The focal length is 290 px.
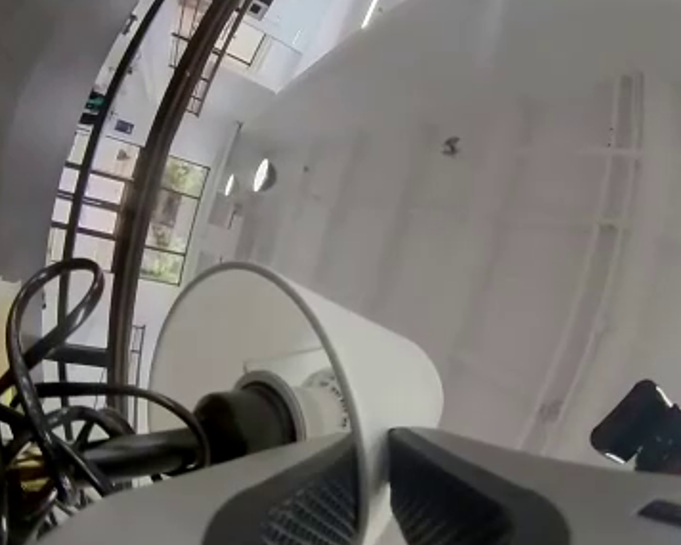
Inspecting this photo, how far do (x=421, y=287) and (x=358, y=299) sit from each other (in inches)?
37.34

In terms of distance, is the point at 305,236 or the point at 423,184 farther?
the point at 305,236

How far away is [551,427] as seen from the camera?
5.523 feet

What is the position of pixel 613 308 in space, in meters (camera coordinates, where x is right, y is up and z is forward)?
(1.928, -0.231, 1.544)

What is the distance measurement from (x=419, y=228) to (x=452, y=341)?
1312mm

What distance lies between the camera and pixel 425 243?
310.4 cm

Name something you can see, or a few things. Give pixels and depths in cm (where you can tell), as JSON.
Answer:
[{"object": "shade", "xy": [293, 352], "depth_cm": 15.2}, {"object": "coiled cord", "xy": [23, 417]}]

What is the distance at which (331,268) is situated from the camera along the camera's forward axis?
4255 millimetres

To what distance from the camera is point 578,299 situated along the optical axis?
1.766 meters

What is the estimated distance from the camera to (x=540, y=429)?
175.1cm

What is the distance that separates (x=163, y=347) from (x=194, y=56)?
3.599 feet

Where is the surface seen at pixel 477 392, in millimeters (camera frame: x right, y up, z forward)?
(1225, -1081, 2292)

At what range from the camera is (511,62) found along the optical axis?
225.5 cm

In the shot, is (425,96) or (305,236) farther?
(305,236)

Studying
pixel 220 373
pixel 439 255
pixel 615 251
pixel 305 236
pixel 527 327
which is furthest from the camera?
pixel 305 236

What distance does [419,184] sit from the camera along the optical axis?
3.276 m

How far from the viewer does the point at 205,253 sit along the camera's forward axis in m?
6.428

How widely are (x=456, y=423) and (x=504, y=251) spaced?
167.3cm
